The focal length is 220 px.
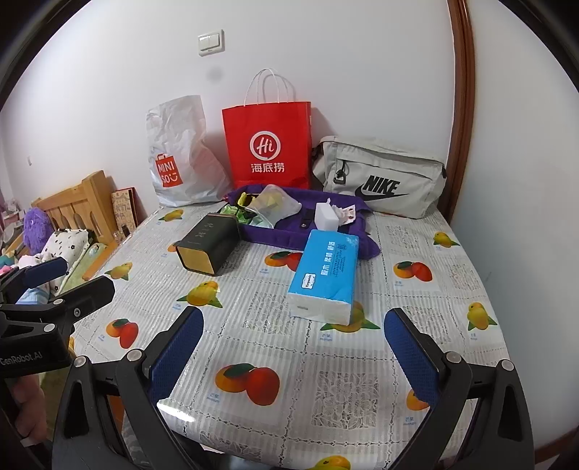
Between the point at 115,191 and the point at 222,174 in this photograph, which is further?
the point at 115,191

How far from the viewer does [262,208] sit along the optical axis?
0.491 meters

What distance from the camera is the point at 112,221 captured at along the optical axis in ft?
2.689

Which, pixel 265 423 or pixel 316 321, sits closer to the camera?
pixel 265 423

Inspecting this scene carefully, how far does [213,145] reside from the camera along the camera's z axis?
26.82 inches

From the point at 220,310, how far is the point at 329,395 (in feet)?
0.688

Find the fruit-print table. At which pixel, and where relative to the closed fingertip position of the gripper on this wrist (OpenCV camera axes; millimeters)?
(275, 318), offset (-29, 73, 193)

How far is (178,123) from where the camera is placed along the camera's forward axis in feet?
1.519

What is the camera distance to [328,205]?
0.486 m

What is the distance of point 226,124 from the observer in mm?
533

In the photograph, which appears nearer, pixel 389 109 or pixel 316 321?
pixel 316 321

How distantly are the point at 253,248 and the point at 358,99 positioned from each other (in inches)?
21.15

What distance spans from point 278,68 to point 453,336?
781mm

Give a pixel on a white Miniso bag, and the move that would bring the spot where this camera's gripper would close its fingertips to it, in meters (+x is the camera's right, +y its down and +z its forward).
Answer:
[181,156], offset (-0.302, -0.276, 0.378)

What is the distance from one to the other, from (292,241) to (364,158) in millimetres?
290

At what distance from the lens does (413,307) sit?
322 millimetres

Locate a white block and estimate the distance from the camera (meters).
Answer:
[326, 217], 0.440 meters

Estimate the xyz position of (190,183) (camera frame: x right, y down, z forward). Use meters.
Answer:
(-0.292, -0.175, 0.564)

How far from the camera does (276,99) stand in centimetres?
57.9

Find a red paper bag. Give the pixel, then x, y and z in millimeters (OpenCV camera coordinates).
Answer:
(268, 145), at (-70, -272, 558)

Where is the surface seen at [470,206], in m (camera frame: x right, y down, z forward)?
(0.577, -0.129, 0.555)

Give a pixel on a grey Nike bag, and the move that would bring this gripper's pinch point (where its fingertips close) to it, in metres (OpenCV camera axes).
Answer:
(380, 177), offset (0.217, -0.208, 0.386)

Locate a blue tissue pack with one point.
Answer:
(326,277)
